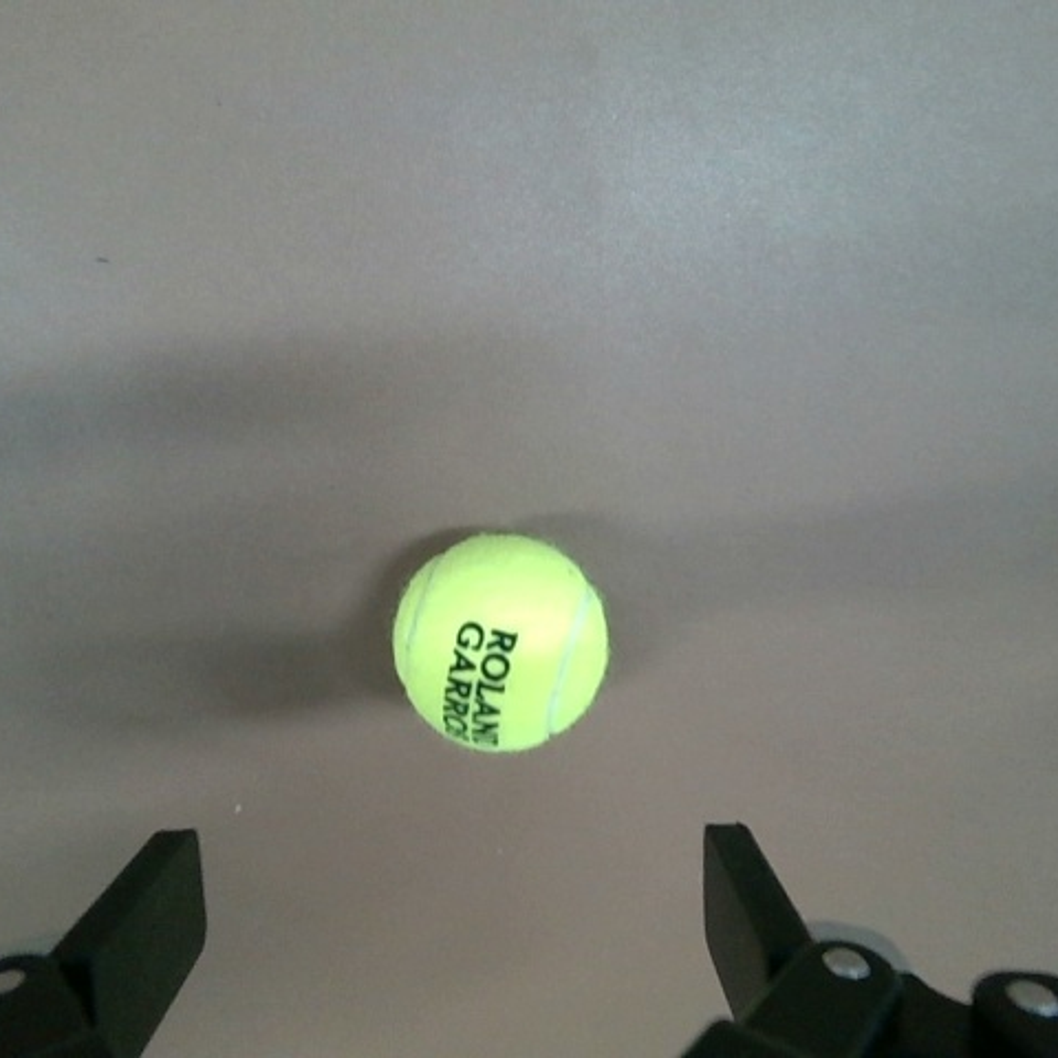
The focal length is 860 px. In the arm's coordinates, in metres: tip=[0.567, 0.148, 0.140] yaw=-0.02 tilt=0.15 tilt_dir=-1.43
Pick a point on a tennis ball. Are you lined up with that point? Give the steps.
Tennis ball: pixel (497, 629)
Spot straight below the gripper: (461, 661)
Offset right in the picture ~ 0.011 m
Offset up in the picture ~ 0.009 m
Picture right, in the arm's axes = (cos(yaw), sin(yaw)) = (cos(-0.02), sin(-0.02)) = (1.000, -0.020)
Picture up, in the arm's axes = (-sin(yaw), cos(yaw)) = (0.020, 1.000)
Move = offset right * picture right + offset up * picture up = 0.011 * (1.000, -0.020) + 0.009 * (0.020, 1.000) = (0.011, 0.009) m
New position = tip + move = (0.567, 0.148) + (0.011, 0.009) = (0.578, 0.157) m
Distance to move = sqrt(0.011**2 + 0.009**2) = 0.014 m
Lined up (within 0.02 m)? 0.014 < 0.02, so yes
